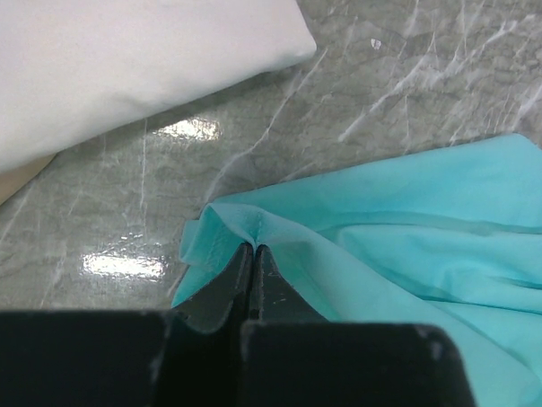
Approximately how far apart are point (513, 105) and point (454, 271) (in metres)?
0.13

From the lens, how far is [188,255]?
219 mm

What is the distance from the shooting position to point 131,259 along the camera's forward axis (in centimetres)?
21.6

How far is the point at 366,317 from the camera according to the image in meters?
0.22

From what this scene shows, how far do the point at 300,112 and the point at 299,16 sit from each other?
0.198 ft

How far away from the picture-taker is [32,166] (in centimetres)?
18.5

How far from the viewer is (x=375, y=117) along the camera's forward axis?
235 mm

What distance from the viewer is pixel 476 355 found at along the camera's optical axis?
248 mm

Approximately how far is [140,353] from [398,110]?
0.789 ft

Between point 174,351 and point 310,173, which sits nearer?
point 174,351

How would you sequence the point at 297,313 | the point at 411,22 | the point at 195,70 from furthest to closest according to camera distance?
the point at 411,22
the point at 195,70
the point at 297,313

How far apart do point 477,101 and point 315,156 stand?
0.414ft

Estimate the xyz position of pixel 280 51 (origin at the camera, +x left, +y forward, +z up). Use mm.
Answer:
(-5, 175, 75)

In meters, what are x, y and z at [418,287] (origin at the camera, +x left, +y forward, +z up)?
(-0.103, 0.242, -0.058)

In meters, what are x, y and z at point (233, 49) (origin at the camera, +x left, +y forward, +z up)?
(0.018, 0.168, 0.073)

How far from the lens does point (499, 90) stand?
25.0cm

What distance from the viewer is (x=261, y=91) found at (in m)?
0.22

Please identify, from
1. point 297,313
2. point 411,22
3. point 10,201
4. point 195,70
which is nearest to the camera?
point 297,313

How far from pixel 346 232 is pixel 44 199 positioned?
0.606 ft

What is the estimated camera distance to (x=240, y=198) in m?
0.22

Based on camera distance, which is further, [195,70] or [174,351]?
[195,70]

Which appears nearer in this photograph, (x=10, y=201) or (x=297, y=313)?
(x=297, y=313)

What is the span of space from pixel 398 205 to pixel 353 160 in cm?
4.4
